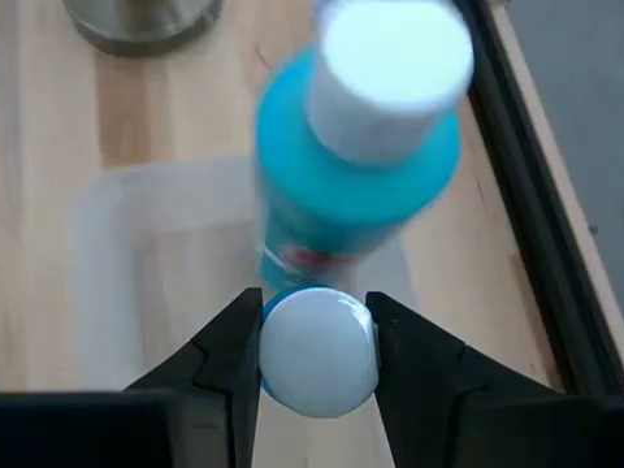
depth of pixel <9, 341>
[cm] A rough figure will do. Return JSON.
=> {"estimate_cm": 20}
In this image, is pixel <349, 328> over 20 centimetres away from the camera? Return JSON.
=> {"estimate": false}
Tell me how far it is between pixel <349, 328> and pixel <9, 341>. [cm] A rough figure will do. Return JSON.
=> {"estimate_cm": 20}
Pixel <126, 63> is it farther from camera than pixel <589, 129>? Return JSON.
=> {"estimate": false}
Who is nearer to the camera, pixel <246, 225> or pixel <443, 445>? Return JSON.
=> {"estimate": "pixel <443, 445>"}
